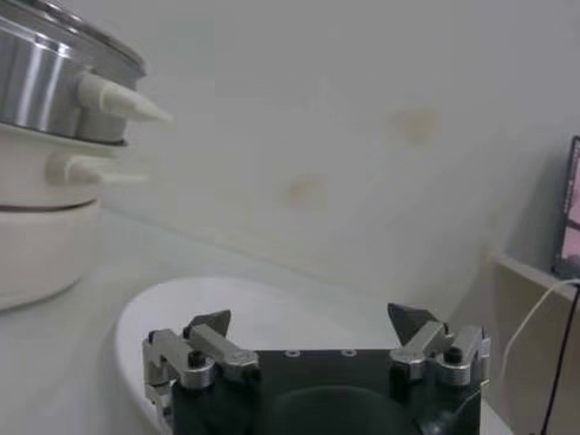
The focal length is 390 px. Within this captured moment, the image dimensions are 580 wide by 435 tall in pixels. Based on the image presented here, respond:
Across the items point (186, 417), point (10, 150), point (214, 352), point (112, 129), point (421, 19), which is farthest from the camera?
point (421, 19)

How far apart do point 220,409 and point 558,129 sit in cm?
80.6

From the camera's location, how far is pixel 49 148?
27.6cm

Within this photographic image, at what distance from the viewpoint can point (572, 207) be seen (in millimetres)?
672

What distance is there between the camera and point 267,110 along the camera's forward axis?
0.655 metres

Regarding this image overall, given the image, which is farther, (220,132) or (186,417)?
(220,132)

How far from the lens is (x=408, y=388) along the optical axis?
142 mm

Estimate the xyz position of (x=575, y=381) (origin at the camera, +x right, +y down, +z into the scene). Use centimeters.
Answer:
(37.7, 21.6, 50.0)

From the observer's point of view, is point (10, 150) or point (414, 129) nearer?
point (10, 150)

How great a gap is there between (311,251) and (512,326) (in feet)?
1.250

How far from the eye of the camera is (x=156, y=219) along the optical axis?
0.672m

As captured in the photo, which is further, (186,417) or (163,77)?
(163,77)

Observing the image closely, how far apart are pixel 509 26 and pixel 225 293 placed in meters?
0.650

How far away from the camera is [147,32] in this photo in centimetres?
63.7

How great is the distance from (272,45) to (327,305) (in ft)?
1.400

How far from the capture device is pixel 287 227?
2.280ft

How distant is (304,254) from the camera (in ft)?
2.320

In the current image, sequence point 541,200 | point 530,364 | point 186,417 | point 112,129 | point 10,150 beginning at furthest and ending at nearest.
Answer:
point 541,200, point 530,364, point 112,129, point 10,150, point 186,417

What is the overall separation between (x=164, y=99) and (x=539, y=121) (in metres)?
0.663

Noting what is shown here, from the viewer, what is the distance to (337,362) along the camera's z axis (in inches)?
6.15

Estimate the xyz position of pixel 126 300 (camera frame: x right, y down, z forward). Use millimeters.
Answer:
(-167, 85, 398)

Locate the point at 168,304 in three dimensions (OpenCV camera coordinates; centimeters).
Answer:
(-11.9, 8.5, 38.0)

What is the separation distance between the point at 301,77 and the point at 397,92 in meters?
0.166
